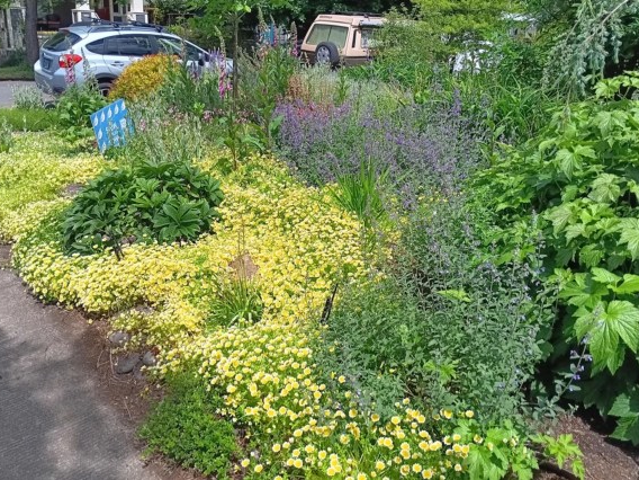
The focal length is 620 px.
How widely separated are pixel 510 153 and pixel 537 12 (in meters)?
3.74

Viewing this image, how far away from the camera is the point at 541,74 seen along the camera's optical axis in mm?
6814

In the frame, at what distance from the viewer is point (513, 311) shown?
2.84m

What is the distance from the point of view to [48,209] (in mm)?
5562

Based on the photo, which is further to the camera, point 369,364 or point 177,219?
point 177,219

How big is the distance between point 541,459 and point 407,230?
1.69 m

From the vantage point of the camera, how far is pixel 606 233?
116 inches

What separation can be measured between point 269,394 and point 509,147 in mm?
2818

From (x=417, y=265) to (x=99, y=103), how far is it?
642 centimetres

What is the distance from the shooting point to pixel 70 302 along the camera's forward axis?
4356 millimetres

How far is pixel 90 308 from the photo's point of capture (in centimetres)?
406

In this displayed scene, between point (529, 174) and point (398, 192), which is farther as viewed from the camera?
point (398, 192)

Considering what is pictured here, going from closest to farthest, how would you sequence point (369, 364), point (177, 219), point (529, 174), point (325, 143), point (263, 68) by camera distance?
point (369, 364), point (529, 174), point (177, 219), point (325, 143), point (263, 68)

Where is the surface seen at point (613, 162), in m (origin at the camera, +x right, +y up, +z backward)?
(1.65, 0.43, -3.45)

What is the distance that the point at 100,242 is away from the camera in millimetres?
4691

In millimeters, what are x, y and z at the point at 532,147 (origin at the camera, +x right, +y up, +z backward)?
(1448, 630, -4174)

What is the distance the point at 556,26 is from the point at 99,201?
18.2 feet

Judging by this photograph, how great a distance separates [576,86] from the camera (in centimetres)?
486

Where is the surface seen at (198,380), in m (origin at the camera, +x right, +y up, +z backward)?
(-0.63, -0.73, -3.23)

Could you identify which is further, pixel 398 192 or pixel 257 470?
pixel 398 192

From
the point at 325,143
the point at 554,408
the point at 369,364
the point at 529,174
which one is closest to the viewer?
the point at 554,408

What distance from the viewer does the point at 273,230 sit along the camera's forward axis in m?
4.82

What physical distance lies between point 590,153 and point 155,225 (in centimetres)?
316
